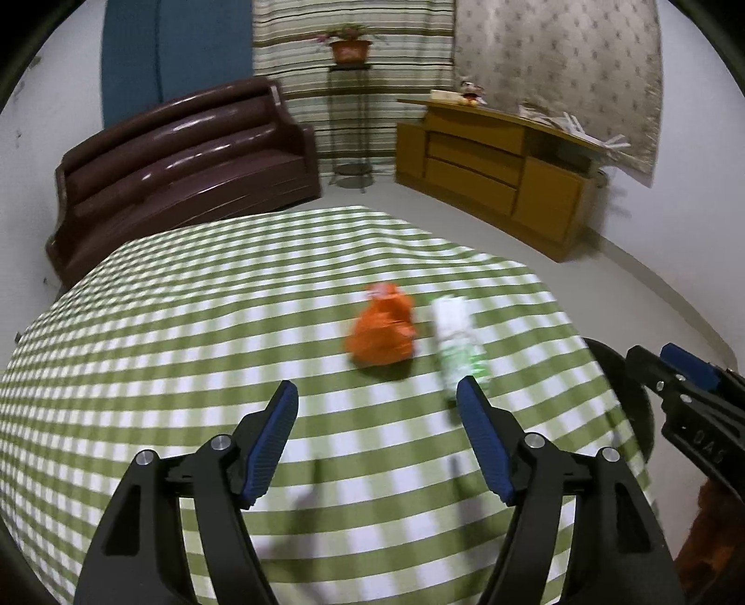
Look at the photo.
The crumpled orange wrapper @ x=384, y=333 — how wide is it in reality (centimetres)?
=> Something like 3.8 centimetres.
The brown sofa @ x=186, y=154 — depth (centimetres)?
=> 137.2 centimetres from the camera.
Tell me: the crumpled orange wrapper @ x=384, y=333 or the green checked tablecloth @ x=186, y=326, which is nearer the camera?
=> The crumpled orange wrapper is the nearer one.
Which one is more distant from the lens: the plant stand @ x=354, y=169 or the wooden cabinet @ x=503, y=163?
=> Probably the plant stand.
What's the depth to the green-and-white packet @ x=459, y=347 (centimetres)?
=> Depth: 17.0 centimetres.
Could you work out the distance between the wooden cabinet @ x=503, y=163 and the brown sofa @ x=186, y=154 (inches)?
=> It comes to 76.9 inches.
